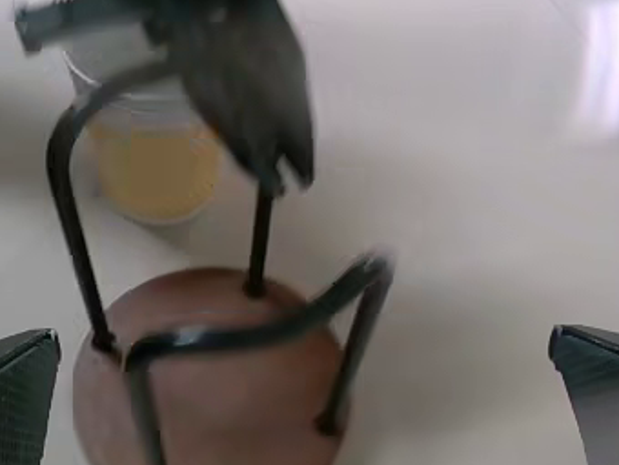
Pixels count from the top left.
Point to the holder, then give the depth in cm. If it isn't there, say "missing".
(x=213, y=414), 26.7 centimetres
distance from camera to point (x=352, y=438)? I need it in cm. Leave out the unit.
27.8
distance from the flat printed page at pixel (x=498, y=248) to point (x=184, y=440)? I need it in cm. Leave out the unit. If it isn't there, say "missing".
missing
